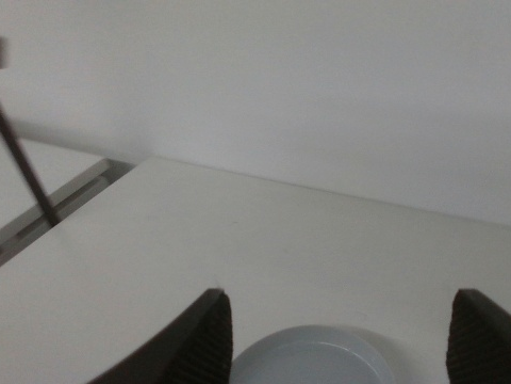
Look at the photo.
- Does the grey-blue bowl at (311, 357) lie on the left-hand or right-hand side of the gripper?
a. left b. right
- a. left
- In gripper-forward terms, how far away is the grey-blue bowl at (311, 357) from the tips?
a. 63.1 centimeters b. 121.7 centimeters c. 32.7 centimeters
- c. 32.7 centimeters
